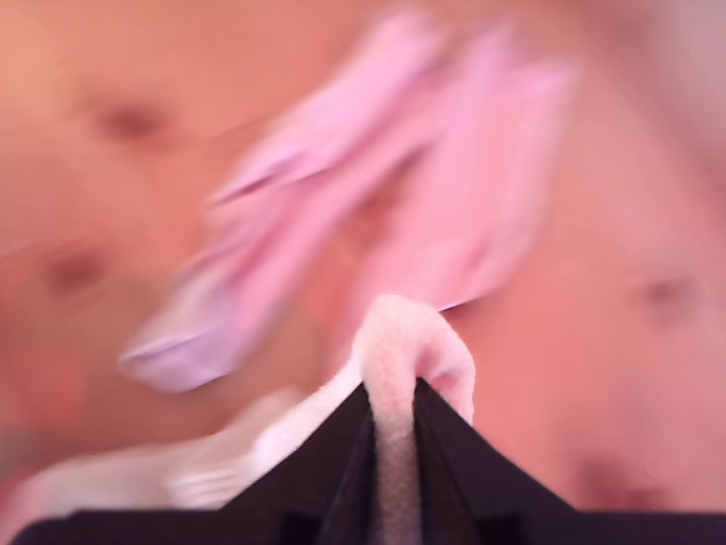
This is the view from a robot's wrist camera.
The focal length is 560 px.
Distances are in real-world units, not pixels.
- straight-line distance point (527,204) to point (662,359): 124 millimeters
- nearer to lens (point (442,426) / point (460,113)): Point (442,426)
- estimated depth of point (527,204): 349 millimeters
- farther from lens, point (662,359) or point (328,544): Point (662,359)
